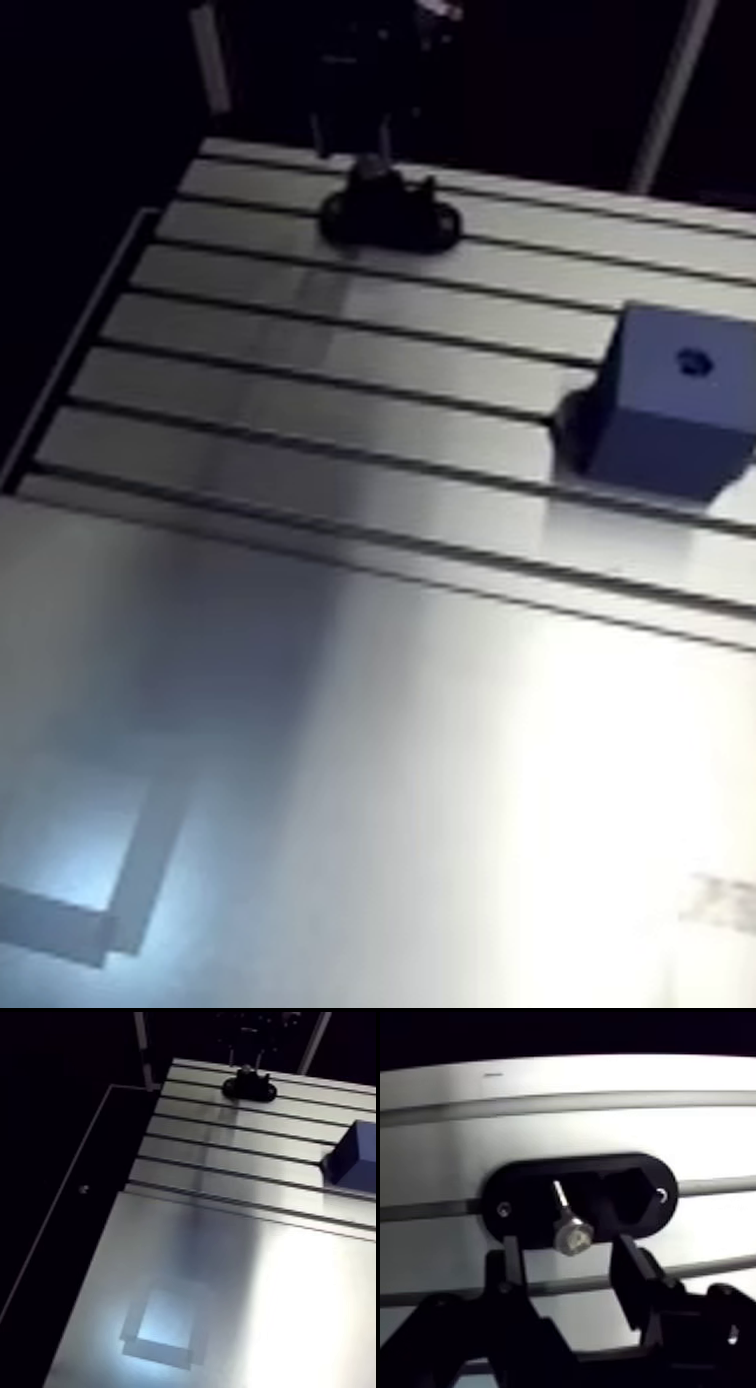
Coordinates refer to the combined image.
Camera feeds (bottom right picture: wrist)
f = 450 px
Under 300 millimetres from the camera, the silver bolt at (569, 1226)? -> Yes
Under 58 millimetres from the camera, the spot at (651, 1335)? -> No
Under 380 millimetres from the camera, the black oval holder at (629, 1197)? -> Yes
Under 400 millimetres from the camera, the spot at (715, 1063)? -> Yes
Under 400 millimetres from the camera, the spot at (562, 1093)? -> Yes
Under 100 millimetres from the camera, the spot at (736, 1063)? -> No
